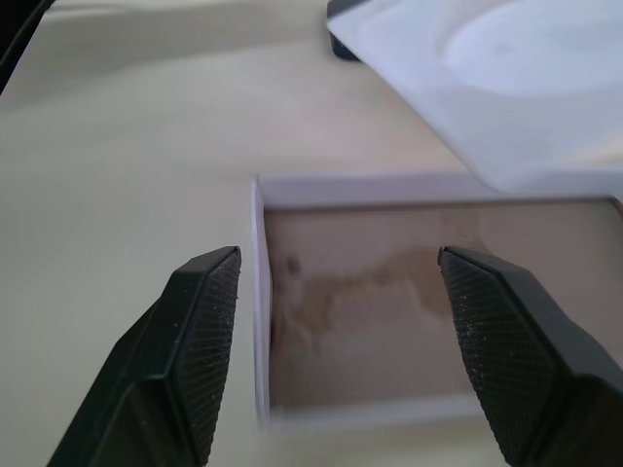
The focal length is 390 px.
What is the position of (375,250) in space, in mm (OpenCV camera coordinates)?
(30, 8, 165)

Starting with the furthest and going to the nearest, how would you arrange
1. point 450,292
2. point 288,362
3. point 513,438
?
point 288,362, point 450,292, point 513,438

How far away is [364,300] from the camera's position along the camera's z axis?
15.3 centimetres

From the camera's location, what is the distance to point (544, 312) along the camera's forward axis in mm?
64

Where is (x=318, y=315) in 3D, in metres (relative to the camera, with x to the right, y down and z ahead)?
(0.005, 0.032, 0.149)

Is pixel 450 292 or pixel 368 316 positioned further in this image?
pixel 368 316

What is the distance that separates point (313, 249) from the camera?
0.165 m

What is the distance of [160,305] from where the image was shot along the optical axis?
0.067 meters

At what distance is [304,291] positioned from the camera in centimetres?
15.5

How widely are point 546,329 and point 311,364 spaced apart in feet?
0.294

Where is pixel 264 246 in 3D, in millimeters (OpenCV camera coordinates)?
(-18, 6, 161)

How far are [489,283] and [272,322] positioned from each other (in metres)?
0.090

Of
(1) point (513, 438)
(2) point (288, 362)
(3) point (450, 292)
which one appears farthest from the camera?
(2) point (288, 362)

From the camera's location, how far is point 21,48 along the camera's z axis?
0.830ft

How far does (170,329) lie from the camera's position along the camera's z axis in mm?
62

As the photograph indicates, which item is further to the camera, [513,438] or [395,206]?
[395,206]

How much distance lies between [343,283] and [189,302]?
0.097m

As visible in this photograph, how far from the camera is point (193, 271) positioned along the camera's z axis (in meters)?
0.075

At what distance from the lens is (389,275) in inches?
6.26

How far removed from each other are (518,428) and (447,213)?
4.78 inches

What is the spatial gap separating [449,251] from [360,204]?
0.084 meters

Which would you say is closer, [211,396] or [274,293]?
[211,396]
